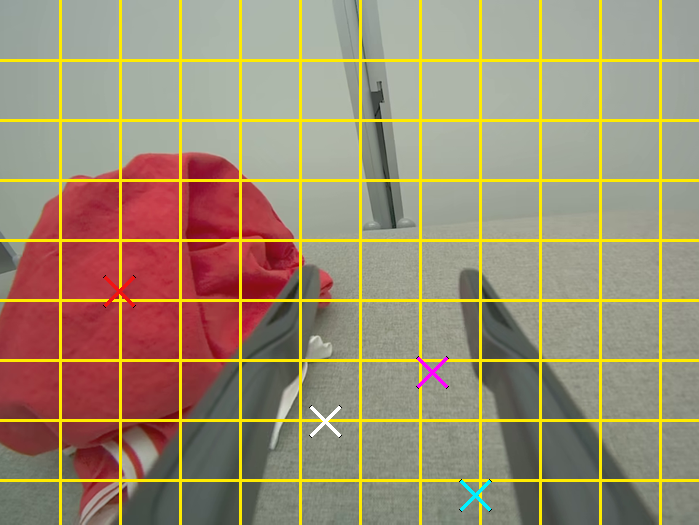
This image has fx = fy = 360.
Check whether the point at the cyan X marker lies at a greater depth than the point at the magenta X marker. no
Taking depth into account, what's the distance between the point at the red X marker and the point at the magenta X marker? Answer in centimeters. 17.0 centimetres
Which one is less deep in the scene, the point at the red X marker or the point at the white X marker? the point at the red X marker
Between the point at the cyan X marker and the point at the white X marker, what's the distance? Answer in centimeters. 8.8 centimetres
